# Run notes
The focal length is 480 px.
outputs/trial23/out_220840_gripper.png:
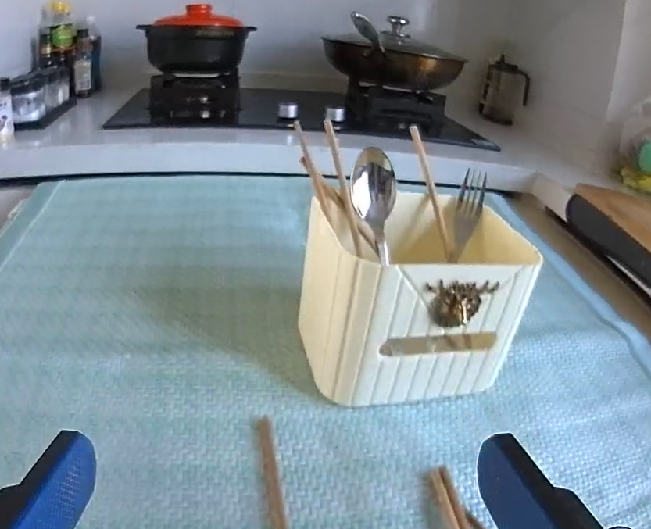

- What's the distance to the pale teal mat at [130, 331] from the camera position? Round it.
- about 39 cm
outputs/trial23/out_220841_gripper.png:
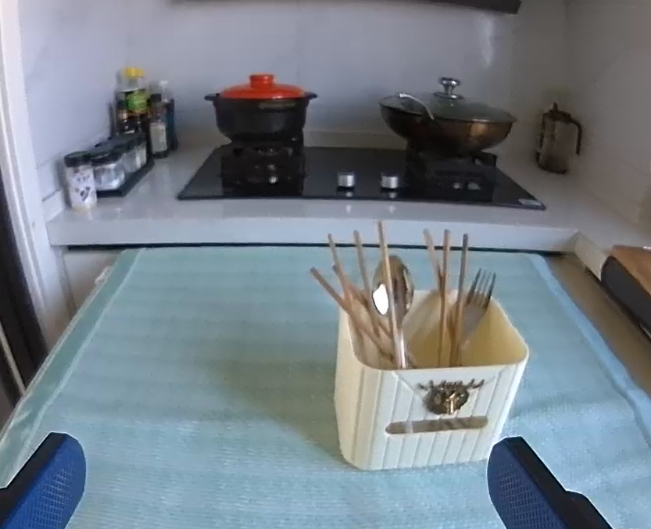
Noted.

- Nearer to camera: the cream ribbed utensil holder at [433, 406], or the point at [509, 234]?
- the cream ribbed utensil holder at [433, 406]
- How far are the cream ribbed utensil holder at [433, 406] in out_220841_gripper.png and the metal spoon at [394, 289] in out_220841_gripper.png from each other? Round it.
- about 13 cm
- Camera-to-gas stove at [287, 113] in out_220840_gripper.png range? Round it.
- about 85 cm
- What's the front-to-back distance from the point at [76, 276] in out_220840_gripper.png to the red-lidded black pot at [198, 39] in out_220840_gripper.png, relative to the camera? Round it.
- about 38 cm
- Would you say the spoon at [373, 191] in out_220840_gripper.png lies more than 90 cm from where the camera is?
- no
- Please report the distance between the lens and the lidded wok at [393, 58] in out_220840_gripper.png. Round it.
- about 87 cm
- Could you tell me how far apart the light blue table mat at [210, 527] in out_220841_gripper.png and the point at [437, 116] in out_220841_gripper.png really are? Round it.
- about 84 cm
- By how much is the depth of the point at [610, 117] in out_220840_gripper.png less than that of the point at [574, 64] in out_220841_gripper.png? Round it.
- 26 cm
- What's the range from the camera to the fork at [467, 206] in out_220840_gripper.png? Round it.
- about 42 cm
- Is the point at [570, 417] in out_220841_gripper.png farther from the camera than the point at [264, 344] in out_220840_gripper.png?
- yes
